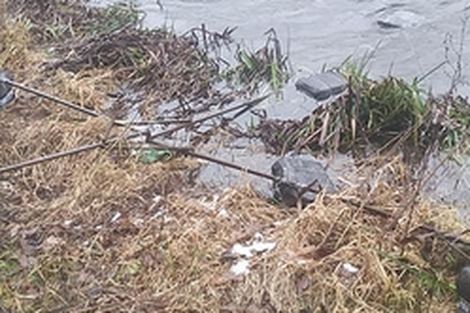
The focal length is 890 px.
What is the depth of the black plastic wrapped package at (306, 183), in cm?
459.4
